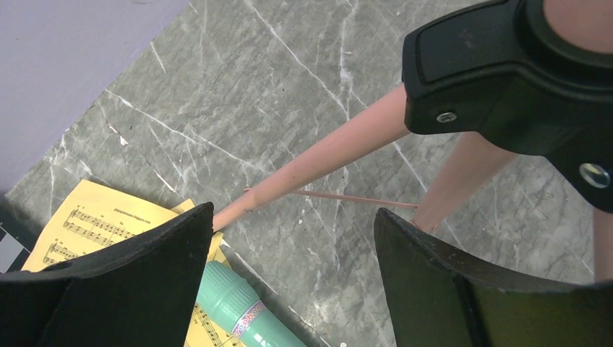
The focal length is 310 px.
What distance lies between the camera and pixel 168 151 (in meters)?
0.383

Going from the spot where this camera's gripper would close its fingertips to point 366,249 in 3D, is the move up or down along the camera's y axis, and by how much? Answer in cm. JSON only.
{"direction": "down", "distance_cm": 5.4}

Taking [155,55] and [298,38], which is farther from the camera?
[155,55]

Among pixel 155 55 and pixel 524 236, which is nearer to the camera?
pixel 524 236

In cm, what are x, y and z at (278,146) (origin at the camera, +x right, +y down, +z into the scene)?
(-3.1, -3.3, 35.4)

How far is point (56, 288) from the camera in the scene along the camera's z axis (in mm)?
56

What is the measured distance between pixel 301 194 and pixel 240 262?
0.094 metres

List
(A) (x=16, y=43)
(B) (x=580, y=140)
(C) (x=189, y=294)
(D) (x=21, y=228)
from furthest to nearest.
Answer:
1. (D) (x=21, y=228)
2. (A) (x=16, y=43)
3. (C) (x=189, y=294)
4. (B) (x=580, y=140)

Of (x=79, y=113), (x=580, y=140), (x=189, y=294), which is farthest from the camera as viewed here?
(x=79, y=113)

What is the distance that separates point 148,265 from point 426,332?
0.080 meters

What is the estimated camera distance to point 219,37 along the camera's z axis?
0.420m

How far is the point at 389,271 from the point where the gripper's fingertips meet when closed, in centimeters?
5.2

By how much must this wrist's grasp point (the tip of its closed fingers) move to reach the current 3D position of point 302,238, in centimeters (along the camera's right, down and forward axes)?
(0.3, 4.6, 16.8)

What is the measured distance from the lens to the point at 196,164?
0.369 m

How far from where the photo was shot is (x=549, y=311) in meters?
0.046

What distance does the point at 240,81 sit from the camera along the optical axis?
392mm

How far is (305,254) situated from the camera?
31.2 cm

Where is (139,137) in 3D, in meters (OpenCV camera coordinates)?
(-0.214, -0.049, 0.399)

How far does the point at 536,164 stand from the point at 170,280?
1.071 feet

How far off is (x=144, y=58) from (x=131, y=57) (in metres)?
0.018

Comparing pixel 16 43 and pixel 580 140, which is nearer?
pixel 580 140

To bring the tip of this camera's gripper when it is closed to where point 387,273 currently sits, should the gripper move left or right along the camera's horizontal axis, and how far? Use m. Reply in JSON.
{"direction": "right", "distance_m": 0.039}

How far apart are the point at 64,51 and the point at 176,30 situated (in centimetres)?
13.9

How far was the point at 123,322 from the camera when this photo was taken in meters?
0.077

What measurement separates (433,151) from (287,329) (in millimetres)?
222

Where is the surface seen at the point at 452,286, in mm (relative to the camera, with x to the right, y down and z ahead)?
(33, 25, 70)

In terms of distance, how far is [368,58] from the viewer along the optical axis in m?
0.363
